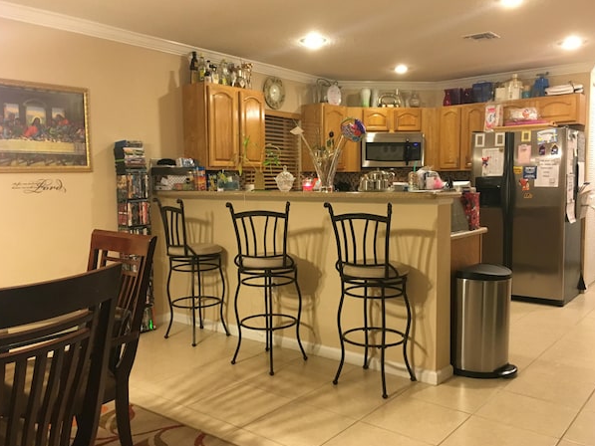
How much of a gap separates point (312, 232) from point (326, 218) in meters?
0.16

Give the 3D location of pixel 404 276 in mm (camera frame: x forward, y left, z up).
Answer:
(3011, -614, -307)

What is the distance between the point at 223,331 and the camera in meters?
4.29

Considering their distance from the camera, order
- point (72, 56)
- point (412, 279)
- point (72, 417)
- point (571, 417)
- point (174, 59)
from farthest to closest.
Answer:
point (174, 59) > point (72, 56) > point (412, 279) > point (571, 417) > point (72, 417)

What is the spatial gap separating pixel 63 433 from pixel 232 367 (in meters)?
2.01

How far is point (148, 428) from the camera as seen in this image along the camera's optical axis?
2.66 m

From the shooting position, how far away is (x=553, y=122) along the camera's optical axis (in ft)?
18.1

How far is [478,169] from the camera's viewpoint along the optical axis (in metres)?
5.34

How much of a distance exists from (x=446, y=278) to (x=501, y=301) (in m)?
0.39

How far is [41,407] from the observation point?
1448 mm

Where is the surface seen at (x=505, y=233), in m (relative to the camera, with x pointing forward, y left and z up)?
(5.21, -2.08, -0.10)

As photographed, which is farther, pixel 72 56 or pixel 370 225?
pixel 72 56

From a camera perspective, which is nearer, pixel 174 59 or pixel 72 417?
pixel 72 417

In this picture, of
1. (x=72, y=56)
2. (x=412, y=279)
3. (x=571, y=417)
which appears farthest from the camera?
(x=72, y=56)

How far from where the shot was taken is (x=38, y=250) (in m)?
3.91

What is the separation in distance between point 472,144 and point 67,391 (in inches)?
190

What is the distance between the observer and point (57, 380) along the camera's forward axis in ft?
4.48

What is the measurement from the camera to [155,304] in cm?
464

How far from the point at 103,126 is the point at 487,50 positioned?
360 cm

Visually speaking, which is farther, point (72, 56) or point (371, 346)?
point (72, 56)

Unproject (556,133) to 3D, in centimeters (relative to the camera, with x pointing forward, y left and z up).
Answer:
(489, -243, 84)

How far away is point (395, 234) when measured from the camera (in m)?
3.24

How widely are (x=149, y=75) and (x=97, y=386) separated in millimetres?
3502
